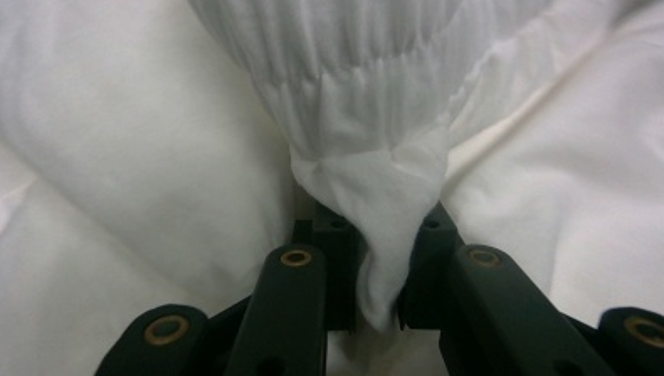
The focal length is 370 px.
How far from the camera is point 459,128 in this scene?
0.109 meters

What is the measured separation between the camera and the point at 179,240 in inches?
3.91

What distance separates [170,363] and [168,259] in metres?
0.052

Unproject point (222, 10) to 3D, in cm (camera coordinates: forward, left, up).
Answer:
(7.2, 2.1, 3.5)

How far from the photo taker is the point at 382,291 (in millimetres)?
78

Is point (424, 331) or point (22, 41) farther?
point (22, 41)

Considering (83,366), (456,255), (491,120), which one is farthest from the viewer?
(491,120)

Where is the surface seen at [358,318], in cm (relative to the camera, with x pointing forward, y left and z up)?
(8.3, -0.6, -3.0)

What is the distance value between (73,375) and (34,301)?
0.86 inches

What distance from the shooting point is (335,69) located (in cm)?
7.5

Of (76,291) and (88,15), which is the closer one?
(76,291)

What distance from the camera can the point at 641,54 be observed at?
0.128 metres

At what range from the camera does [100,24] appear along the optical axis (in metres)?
0.132

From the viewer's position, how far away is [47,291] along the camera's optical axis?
96 mm

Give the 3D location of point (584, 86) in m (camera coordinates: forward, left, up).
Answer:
(0.121, -0.085, 0.034)

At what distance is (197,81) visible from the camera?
0.119m

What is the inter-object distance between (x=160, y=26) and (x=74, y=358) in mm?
108

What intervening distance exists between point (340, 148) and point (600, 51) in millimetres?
115

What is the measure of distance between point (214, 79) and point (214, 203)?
45 millimetres

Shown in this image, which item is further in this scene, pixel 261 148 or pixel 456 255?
pixel 261 148

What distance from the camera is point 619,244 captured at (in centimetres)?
10.0

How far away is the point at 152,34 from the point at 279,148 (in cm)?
6.8

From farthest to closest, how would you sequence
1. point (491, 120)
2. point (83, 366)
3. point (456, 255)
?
point (491, 120), point (83, 366), point (456, 255)
